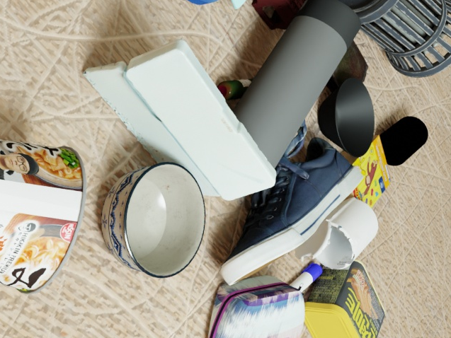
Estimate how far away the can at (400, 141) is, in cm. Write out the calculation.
Endpoints: (384, 156), (425, 124)
Actual size ≈ 9.4 cm
Size in pixels = √((425 - 384)² + (156 - 124)²) = 52 px
Focal length ≈ 650 px
Depth = focal length · actual size / size in pixels = 650 · 9.4 / 52 = 117.5 cm
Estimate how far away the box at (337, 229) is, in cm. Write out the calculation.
Endpoints: (316, 263), (371, 208)
Actual size ≈ 11.3 cm
Size in pixels = √((371 - 316)² + (263 - 208)²) = 78 px
Depth = focal length · actual size / size in pixels = 650 · 11.3 / 78 = 94.2 cm
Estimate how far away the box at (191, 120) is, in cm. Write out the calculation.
Endpoints: (133, 58), (247, 196)
Actual size ≈ 18.5 cm
Size in pixels = √((247 - 133)² + (196 - 58)²) = 179 px
Depth = focal length · actual size / size in pixels = 650 · 18.5 / 179 = 67.2 cm
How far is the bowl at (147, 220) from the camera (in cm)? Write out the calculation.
Endpoints: (158, 163), (157, 277)
Actual size ≈ 11.9 cm
Size in pixels = √((158 - 157)² + (277 - 163)²) = 114 px
Depth = focal length · actual size / size in pixels = 650 · 11.9 / 114 = 67.9 cm
